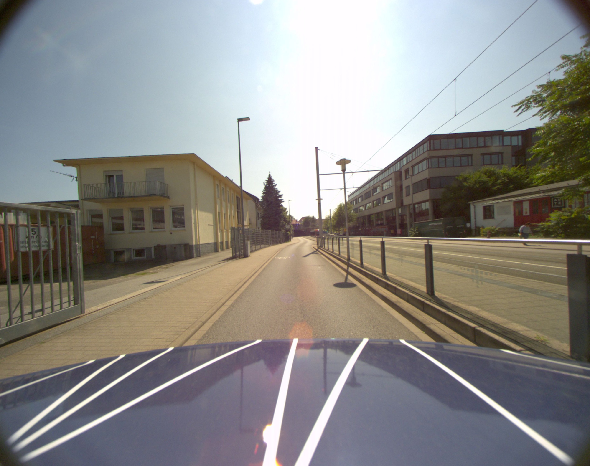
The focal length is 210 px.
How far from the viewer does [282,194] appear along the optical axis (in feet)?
123

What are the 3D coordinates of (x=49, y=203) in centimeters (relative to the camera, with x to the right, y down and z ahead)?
(-1973, -252, 1660)

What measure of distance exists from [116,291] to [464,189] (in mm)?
37067

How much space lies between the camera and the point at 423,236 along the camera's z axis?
28438mm

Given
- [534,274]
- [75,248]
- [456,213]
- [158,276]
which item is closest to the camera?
[75,248]

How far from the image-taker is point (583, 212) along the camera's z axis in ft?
53.3

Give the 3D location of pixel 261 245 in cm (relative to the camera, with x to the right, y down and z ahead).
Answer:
(-365, 106, 2181)

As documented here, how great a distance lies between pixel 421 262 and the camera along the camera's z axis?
9.17 meters

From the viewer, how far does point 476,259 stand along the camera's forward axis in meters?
9.06

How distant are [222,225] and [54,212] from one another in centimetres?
1159

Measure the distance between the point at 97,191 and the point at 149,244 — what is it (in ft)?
17.1

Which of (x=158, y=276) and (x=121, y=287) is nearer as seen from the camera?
(x=121, y=287)

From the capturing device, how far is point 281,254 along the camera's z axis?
1702cm

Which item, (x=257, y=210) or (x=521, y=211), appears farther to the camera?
(x=257, y=210)

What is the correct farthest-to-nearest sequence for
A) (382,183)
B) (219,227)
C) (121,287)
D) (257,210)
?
(382,183) → (257,210) → (219,227) → (121,287)

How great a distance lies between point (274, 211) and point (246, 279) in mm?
29822

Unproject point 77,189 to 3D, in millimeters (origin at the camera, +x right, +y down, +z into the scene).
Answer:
(-15524, -3253, 14716)

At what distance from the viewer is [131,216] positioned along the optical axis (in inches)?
596

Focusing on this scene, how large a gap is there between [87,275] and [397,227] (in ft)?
177

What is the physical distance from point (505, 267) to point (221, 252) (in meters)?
19.2

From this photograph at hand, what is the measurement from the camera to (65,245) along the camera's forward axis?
12.4 feet

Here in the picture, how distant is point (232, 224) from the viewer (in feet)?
78.9

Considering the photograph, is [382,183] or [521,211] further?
[382,183]
